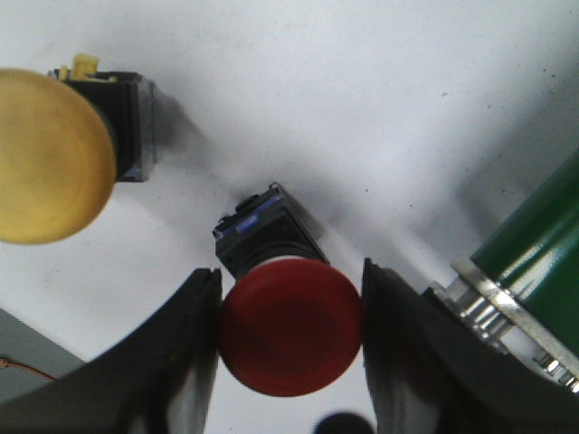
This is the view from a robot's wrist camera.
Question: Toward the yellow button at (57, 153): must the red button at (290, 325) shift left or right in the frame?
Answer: Left.

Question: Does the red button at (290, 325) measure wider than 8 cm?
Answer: No.

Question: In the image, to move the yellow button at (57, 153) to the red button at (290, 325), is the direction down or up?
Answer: Down.

